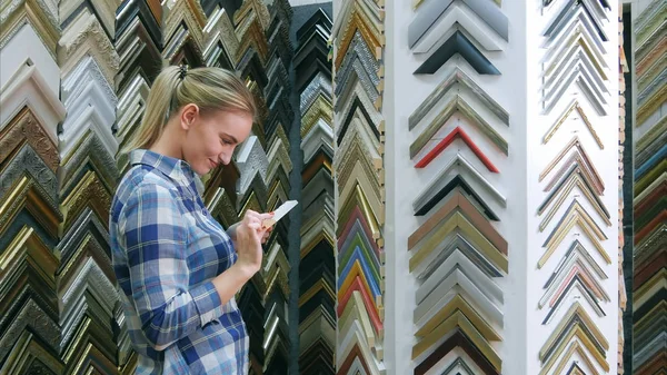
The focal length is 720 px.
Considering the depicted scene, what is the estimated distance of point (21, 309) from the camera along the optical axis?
2.03m

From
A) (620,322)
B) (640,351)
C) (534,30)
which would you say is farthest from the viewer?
(640,351)

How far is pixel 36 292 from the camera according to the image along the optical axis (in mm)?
2078

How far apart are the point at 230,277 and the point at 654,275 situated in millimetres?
2158

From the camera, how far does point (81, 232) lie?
2197 millimetres

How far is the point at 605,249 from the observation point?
2.26 m

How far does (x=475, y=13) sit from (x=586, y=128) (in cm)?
51

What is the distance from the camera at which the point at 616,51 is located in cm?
228

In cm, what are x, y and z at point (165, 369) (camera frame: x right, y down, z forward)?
(-31, 34, 133)

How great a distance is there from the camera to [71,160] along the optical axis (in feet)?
7.14

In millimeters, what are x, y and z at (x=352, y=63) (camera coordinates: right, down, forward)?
(62, -392, 2291)

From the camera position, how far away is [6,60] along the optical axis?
198cm

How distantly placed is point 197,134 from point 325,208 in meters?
1.57

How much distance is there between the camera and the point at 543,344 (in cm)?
205

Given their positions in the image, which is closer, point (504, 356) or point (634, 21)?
point (504, 356)

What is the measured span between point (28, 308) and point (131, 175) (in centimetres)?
92

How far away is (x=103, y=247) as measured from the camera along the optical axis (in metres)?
2.27

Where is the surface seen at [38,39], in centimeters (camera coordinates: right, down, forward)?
(-85, -43, 208)

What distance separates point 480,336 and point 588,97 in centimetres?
79

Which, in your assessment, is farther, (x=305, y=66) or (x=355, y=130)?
(x=305, y=66)

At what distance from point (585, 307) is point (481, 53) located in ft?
2.76

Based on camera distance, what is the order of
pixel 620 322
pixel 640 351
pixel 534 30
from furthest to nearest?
pixel 640 351
pixel 620 322
pixel 534 30
